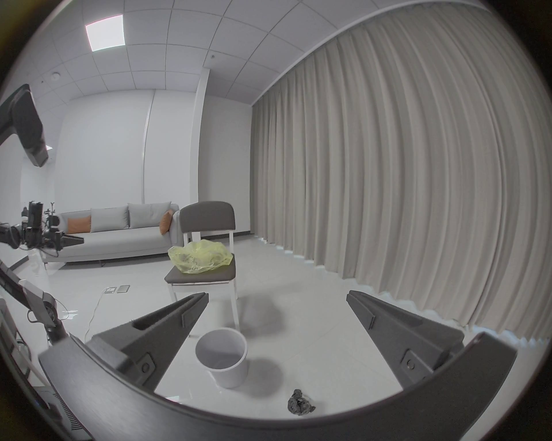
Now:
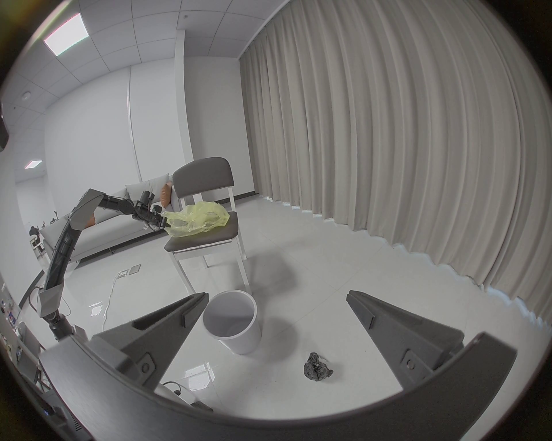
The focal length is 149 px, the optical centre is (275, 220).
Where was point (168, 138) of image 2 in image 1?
[176, 168]
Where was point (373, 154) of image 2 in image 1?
[363, 209]
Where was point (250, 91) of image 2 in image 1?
[258, 137]
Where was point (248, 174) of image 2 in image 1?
[246, 214]
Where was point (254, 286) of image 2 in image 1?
[243, 327]
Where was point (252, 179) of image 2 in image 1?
[249, 219]
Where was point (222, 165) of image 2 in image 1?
[227, 210]
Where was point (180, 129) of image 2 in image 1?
[191, 163]
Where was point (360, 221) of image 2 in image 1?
[349, 270]
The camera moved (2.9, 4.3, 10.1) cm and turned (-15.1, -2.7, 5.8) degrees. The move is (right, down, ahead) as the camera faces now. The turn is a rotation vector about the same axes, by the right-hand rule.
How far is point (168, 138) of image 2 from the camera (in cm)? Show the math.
Match in image 1: (176, 168)
Lens distortion: too large to triangulate
Depth by eye ≈ 194.5 cm
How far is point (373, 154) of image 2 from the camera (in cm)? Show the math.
Match in image 1: (363, 209)
Lens distortion: too large to triangulate
Depth by eye ≈ 105.4 cm
